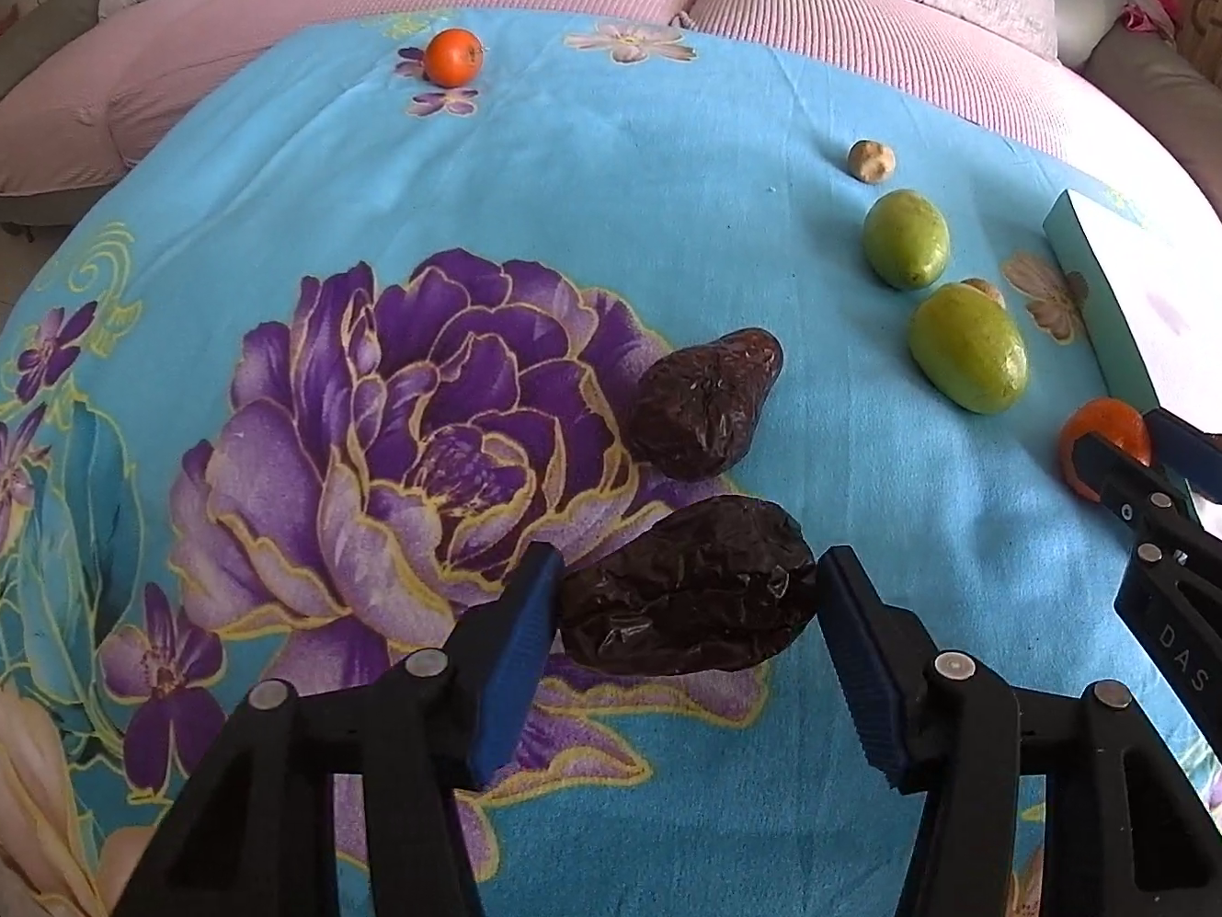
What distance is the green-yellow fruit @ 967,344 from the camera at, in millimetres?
Approximately 175 millimetres.
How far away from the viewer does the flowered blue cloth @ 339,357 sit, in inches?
6.1 inches.
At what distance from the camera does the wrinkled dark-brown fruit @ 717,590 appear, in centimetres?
10.4 centimetres.
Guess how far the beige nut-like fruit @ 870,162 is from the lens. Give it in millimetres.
About 259 millimetres.
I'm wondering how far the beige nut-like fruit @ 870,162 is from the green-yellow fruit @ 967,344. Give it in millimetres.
134 millimetres or so.
